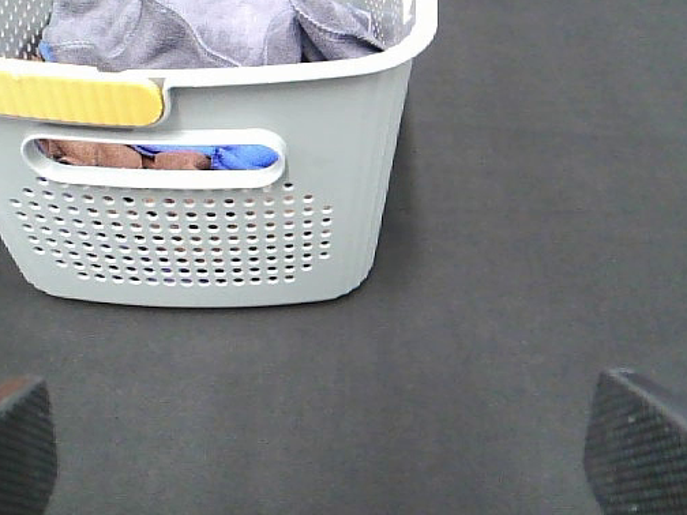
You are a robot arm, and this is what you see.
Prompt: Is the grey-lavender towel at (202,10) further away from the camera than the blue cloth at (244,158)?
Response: yes

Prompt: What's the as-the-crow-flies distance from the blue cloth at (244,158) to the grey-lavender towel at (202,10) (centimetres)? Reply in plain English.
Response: The real-world distance between the blue cloth at (244,158) and the grey-lavender towel at (202,10) is approximately 14.6 centimetres.

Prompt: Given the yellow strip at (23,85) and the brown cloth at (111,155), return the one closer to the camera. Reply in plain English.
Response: In this photo, of the yellow strip at (23,85) and the brown cloth at (111,155), the one closer to the camera is the yellow strip.

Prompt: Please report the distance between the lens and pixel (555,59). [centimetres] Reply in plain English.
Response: Pixel (555,59) is at a depth of 62.1 centimetres.

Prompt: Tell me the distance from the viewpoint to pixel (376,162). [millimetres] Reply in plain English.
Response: Seen from the camera, pixel (376,162) lies at a depth of 345 millimetres.

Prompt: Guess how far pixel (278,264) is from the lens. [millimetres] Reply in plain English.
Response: Pixel (278,264) has a depth from the camera of 391 millimetres.

